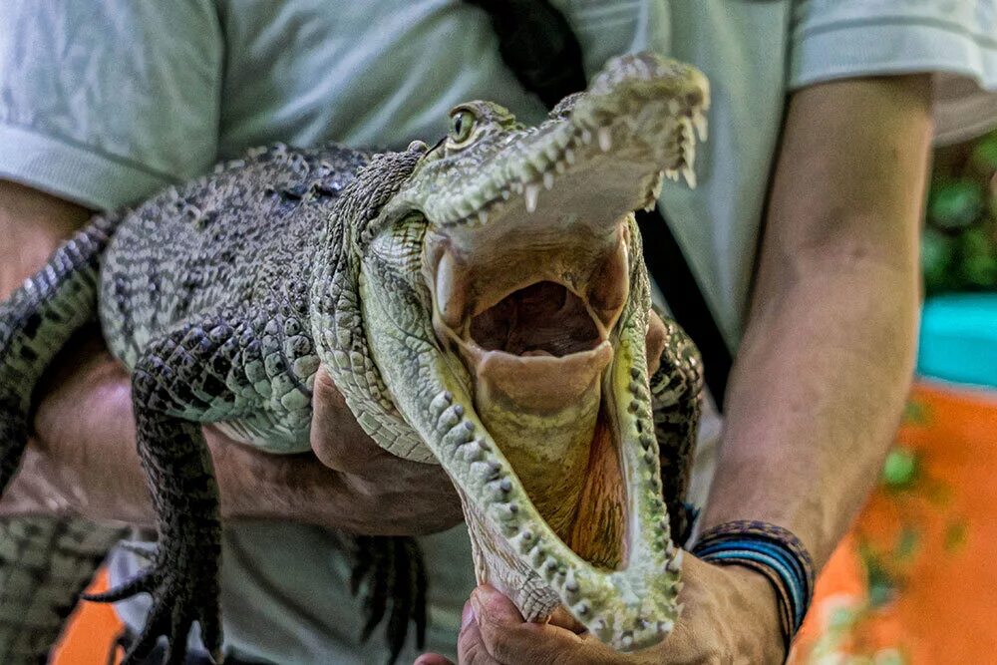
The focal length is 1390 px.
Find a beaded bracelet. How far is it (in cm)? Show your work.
Position in the image: (767, 562)
Edge pixels: (719, 524), (810, 602)
Span in pixels = √((810 − 719)² + (602 − 524)²) = 120 px
Actual span ≈ 7.0 cm
Distance from the camera = focal length × actual span / span in pixels = 1390 × 7.0 / 120 = 81.1 cm
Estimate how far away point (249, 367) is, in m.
0.815
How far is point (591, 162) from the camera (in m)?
0.573
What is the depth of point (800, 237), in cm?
95.8
